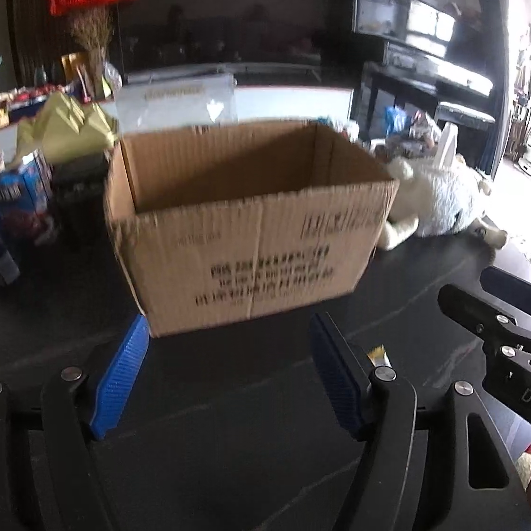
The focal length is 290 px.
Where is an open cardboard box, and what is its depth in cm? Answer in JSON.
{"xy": [255, 247], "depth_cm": 22.0}
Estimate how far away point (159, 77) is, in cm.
140.1
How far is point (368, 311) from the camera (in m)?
0.296
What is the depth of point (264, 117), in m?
1.370
